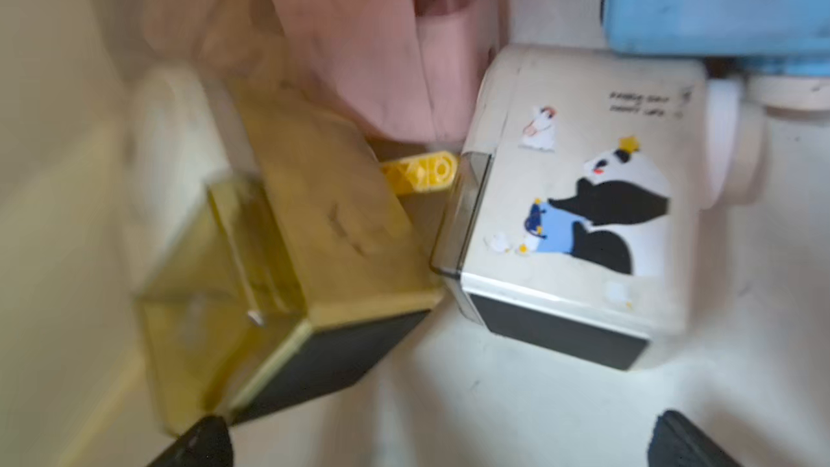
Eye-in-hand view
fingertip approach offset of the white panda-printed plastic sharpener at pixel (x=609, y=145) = 5.0 cm
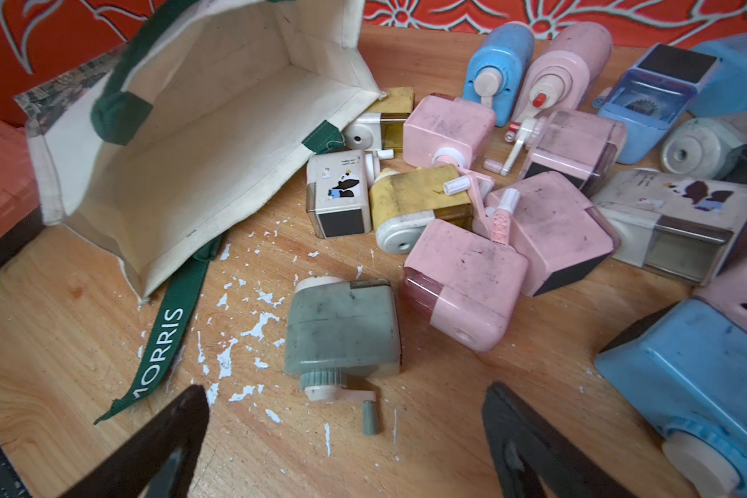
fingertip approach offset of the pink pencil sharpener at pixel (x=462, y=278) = 11.1 cm
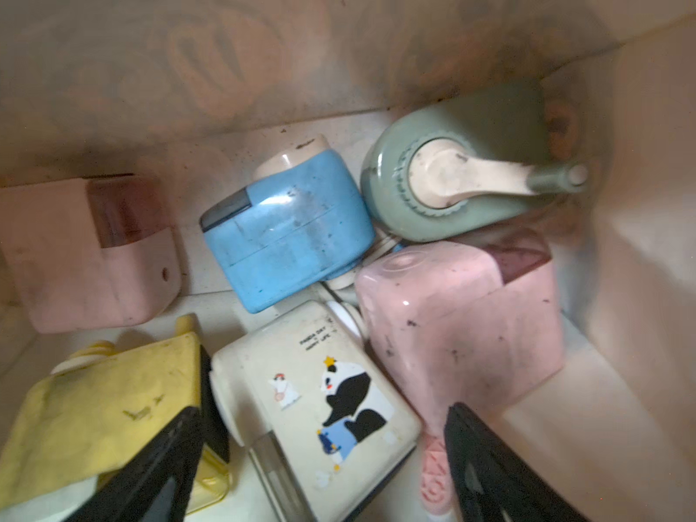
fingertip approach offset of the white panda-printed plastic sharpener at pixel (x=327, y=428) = 2.1 cm
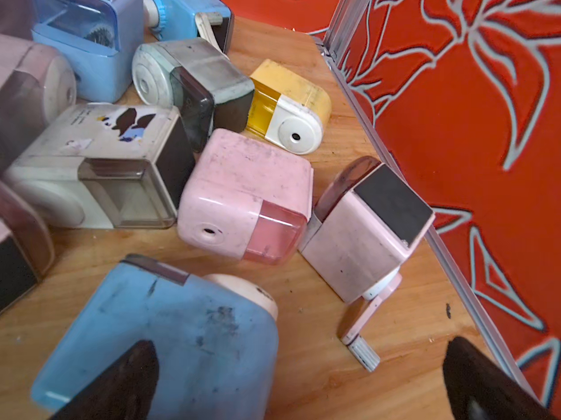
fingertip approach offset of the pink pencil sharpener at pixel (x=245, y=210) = 9.1 cm
